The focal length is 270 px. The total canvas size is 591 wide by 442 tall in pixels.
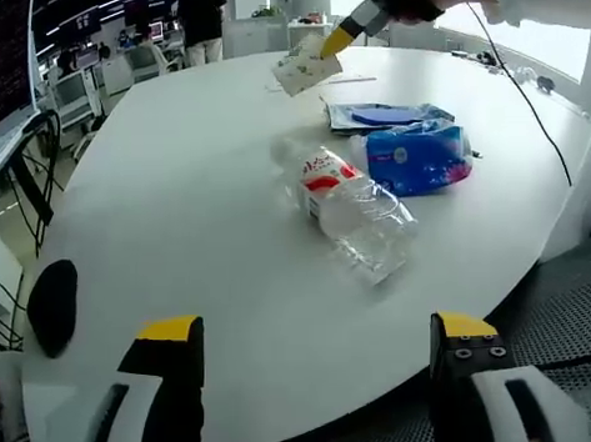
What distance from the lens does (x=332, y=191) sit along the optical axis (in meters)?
0.203

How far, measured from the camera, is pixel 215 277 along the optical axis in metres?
0.212

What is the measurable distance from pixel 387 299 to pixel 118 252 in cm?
26.4

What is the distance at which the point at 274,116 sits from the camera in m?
0.435

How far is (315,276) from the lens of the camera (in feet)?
0.684

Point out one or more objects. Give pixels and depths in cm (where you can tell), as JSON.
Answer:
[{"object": "flat blue packet", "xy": [377, 115], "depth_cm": 39.5}, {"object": "clear plastic bottle", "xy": [346, 205]}, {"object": "paper cup", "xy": [302, 68], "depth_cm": 30.2}, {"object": "blue tissue pack", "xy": [416, 159], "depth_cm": 27.6}, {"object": "cable", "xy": [521, 93]}, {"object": "white table", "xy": [184, 191], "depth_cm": 29.8}]

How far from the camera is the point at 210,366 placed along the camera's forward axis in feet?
0.519

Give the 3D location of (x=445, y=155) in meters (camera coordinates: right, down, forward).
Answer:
(0.176, -0.076, 0.268)

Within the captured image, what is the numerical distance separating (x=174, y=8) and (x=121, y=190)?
3549 millimetres

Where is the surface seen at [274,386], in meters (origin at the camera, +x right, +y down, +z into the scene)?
(-0.016, 0.108, 0.148)

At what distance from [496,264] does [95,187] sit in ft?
1.726

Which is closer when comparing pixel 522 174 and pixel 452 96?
pixel 522 174

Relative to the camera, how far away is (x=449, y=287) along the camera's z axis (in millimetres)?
187

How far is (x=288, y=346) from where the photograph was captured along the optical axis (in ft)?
0.553

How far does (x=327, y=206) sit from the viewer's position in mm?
205

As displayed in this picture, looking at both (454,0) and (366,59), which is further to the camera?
(366,59)

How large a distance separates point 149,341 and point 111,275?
0.581 feet

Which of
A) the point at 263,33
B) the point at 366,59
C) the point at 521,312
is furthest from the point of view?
the point at 263,33
